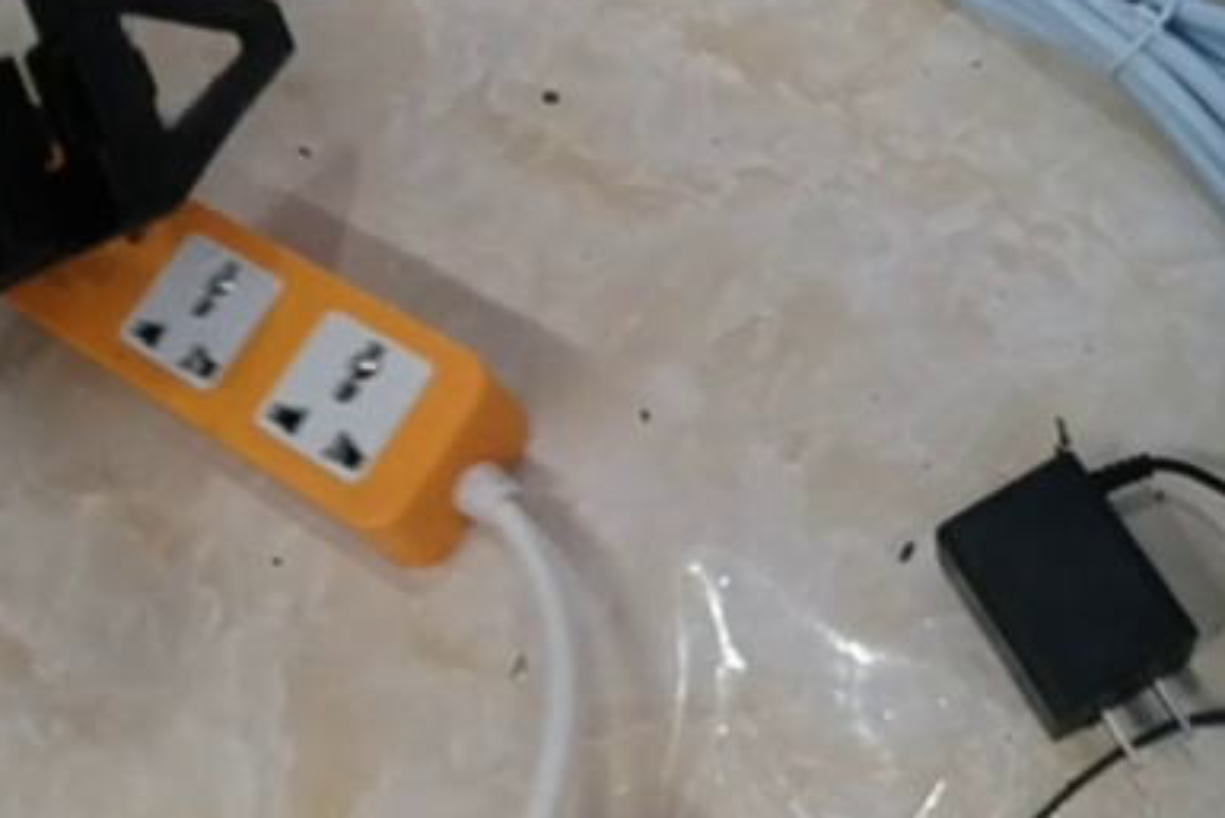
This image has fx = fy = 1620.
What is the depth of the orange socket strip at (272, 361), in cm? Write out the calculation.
Physical size ≈ 4.9 cm
Opposite edges: (219, 443), (331, 273)
Size in pixels = √((331 - 219)² + (443 - 273)²) = 204 px
Distance = focal length · physical size / size in pixels = 1620 · 4.9 / 204 = 38.9 cm
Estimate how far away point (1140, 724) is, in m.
0.335
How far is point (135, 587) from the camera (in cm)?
41.2
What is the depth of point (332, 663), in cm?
39.0
